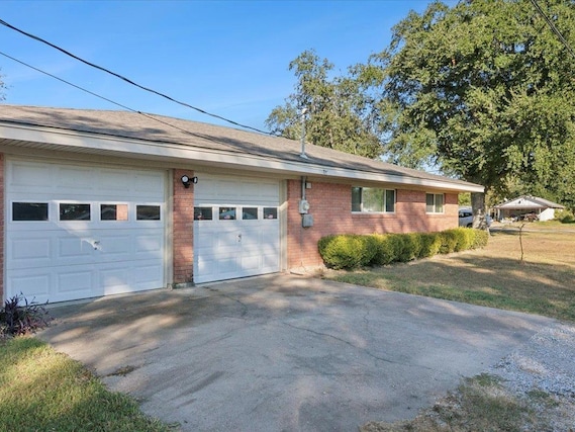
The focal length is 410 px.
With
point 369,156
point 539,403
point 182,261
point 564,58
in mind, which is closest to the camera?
point 539,403

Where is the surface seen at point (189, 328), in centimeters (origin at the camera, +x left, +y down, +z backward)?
(130, 149, -538)

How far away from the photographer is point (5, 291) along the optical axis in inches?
238

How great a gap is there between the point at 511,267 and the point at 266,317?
9.13 meters

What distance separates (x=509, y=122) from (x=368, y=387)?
67.1 ft

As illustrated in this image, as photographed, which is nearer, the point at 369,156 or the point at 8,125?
the point at 8,125

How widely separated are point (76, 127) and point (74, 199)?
4.30 ft

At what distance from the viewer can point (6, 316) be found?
16.9 feet

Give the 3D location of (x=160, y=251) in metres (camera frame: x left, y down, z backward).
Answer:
(2.50, 0.69, -7.96)

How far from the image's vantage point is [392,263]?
12.6 m

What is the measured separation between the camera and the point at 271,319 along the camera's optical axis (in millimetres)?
5899

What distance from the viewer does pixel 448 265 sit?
1245 centimetres

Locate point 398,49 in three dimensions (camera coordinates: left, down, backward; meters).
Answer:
(-7.26, -10.89, -26.46)

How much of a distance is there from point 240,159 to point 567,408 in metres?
6.50

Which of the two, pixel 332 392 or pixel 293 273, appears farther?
pixel 293 273

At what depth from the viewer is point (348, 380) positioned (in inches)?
147

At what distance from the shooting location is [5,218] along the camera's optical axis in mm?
6066

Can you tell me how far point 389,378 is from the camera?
3.80 meters

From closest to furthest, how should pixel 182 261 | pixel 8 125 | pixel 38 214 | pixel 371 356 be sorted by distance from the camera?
pixel 371 356 < pixel 8 125 < pixel 38 214 < pixel 182 261

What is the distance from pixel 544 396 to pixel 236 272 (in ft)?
22.3

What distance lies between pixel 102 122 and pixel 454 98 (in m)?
21.1

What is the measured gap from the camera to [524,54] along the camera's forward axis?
792 inches

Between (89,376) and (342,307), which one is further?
(342,307)
